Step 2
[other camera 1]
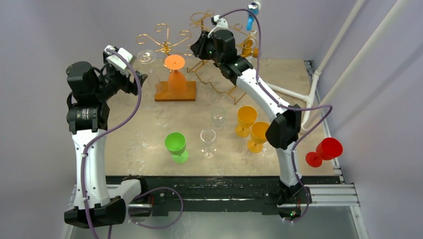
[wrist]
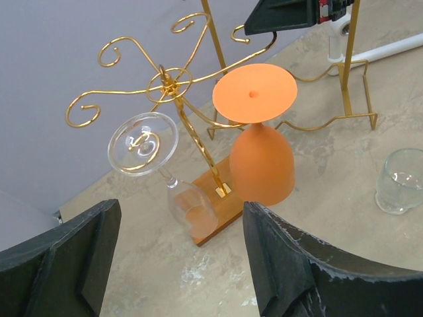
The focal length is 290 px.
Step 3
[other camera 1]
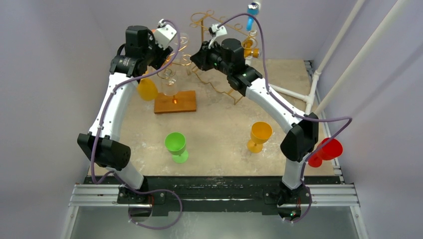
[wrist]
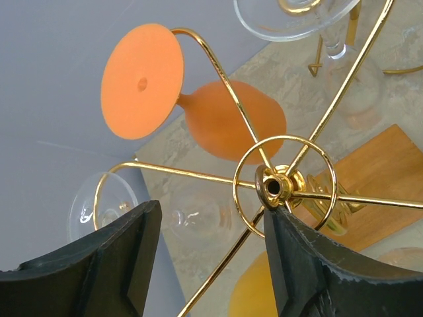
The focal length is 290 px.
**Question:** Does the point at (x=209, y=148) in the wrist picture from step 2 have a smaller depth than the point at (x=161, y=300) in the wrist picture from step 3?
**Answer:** No.

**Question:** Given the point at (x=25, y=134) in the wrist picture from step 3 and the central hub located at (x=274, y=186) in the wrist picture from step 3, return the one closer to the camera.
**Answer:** The central hub located at (x=274, y=186) in the wrist picture from step 3.

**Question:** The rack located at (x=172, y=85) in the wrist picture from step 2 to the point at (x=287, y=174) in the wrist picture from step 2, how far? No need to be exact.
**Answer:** Approximately 174 millimetres.

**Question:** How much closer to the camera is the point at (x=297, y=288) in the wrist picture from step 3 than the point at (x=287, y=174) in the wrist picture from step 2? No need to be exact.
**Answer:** 263 millimetres.

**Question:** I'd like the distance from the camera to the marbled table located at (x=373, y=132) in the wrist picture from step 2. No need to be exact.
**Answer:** Approximately 585 millimetres.

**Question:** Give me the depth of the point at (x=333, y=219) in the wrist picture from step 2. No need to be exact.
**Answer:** Approximately 518 millimetres.

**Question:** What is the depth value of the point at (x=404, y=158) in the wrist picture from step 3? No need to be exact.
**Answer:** Approximately 371 millimetres.

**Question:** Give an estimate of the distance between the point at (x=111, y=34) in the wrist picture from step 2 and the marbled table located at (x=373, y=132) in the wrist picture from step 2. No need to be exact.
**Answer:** Approximately 546 millimetres.

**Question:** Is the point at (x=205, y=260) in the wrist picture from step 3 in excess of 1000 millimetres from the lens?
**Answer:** No.

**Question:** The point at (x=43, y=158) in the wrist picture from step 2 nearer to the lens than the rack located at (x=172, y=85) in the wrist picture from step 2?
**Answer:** No.

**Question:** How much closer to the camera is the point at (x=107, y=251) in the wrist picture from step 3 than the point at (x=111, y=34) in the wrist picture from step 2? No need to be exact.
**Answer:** 442 millimetres.

